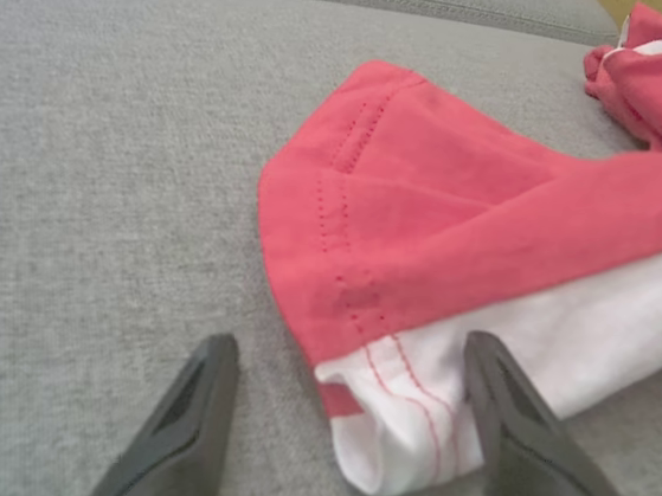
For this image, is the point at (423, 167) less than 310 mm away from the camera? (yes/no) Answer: yes
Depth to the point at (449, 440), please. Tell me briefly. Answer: It's roughly 90 mm from the lens.
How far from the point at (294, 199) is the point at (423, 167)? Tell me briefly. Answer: approx 37 mm
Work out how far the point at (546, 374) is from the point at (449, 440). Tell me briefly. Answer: 26 mm
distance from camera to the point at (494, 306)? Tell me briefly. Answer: 109 mm, roughly.
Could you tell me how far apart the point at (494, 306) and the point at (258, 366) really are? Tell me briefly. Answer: Looks like 46 mm.
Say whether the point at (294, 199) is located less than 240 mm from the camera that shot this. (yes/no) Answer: yes
